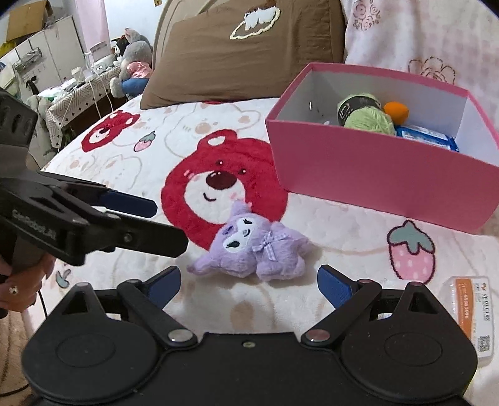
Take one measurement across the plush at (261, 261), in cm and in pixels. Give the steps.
Physical size ≈ 9.2 cm
Endpoints: (215, 236), (293, 278)
Size in the image = √((293 - 215)² + (278 - 236)²) = 89 px
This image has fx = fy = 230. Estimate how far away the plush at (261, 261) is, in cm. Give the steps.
Distance from the camera = focal length · physical size / size in the image = 230 · 9.2 / 89 = 23.8 cm
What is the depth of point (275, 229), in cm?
23.6
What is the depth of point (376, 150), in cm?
18.8
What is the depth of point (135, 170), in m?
0.431
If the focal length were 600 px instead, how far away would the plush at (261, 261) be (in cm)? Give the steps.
Distance from the camera = focal length · physical size / size in the image = 600 · 9.2 / 89 = 62.0 cm
